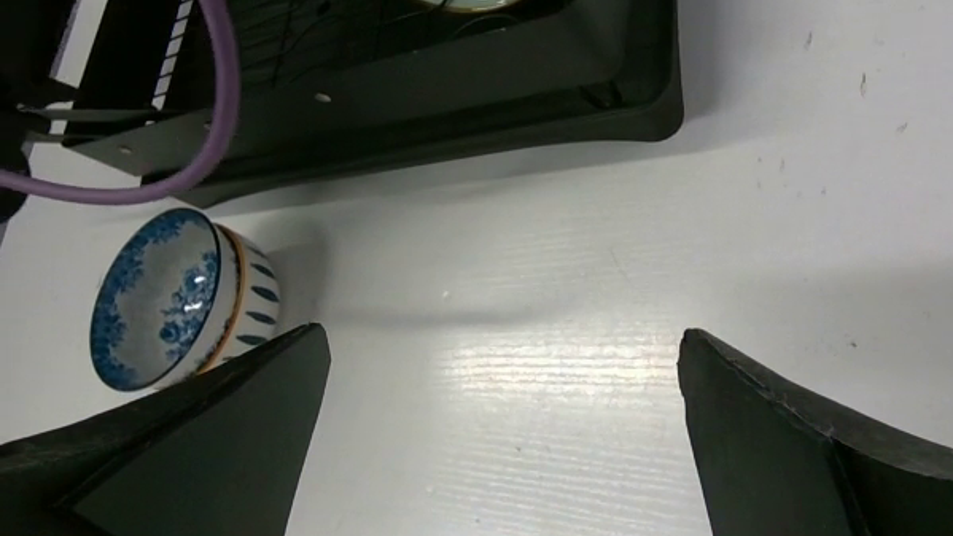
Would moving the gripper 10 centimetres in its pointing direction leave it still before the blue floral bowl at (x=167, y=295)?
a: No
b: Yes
b
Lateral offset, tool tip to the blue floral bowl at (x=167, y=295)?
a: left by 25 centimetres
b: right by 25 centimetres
a
